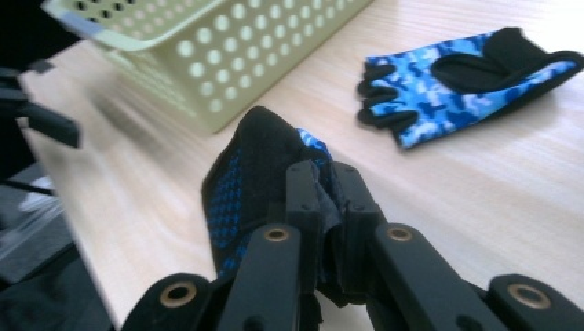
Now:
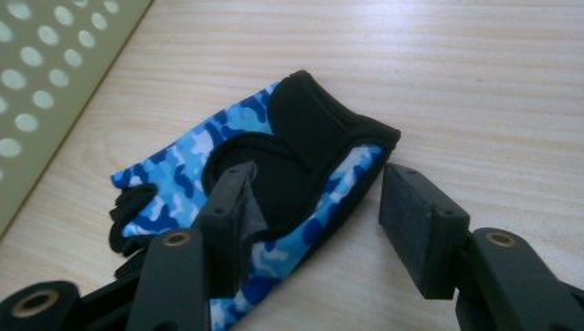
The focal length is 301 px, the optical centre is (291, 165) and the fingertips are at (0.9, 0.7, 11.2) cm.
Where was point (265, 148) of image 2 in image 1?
[476, 64]
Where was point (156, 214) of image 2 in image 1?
[394, 79]
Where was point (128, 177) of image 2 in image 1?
[379, 59]
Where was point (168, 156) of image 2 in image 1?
[406, 56]
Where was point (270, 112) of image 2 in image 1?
[486, 45]
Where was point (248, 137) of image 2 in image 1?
[464, 56]
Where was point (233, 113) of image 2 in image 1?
[458, 43]
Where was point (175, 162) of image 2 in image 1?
[410, 59]
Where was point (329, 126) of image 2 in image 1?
[534, 53]
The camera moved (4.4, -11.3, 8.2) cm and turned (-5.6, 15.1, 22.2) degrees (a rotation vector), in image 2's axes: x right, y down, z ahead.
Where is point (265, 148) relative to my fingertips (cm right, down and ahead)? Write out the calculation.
Same point in image 1: (476, 64)
Lens distortion: small
With the camera's turn undone = (476, 64) rotated by (5.6, -15.1, -22.2) degrees = (335, -3)
Shift in y = -3 − 148 = -151 px
Pixels from centre = -3 − 165 = -168 px
Depth = (focal length × move down − pixels from centre × move ahead) ÷ shift = (301 × (-11.3) − (-168) × 8.2) ÷ (-151) = (-3401.3 − (-1377.6)) ÷ (-151) = -2023.7 ÷ (-151) = 13.4 cm
Right of the camera = (x − centre x) × depth ÷ focal length = (265 − 291) × 13.4 ÷ 301 = -1.2 cm
Down from the camera = (y − centre y) × depth ÷ focal length = (148 − 165) × 13.4 ÷ 301 = -0.8 cm
From the fingertips = (right, down, depth) − fingertips = (-1.2, -0.8, 13.4) − (0.9, 0.7, 11.2) = (-2.1, -1.5, 2.2) cm
Would the fingertips close on that exact spot? no
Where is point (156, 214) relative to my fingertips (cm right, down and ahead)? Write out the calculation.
Same point in image 1: (394, 79)
Lens distortion: small
With the camera's turn undone = (394, 79) rotated by (5.6, -15.1, -22.2) degrees = (270, 33)
Shift in y = 33 − 214 = -181 px
Pixels from centre = 33 − 165 = -132 px
Depth = (focal length × move down − pixels from centre × move ahead) ÷ shift = (301 × (-11.3) − (-132) × 8.2) ÷ (-181) = (-3401.3 − (-1082.4)) ÷ (-181) = -2318.9 ÷ (-181) = 12.8 cm
Right of the camera = (x − centre x) × depth ÷ focal length = (156 − 291) × 12.8 ÷ 301 = -5.7 cm
Down from the camera = (y − centre y) × depth ÷ focal length = (214 − 165) × 12.8 ÷ 301 = 2.1 cm
From the fingertips = (right, down, depth) − fingertips = (-5.7, 2.1, 12.8) − (0.9, 0.7, 11.2) = (-6.6, 1.4, 1.6) cm
Would the fingertips close on that exact spot? no
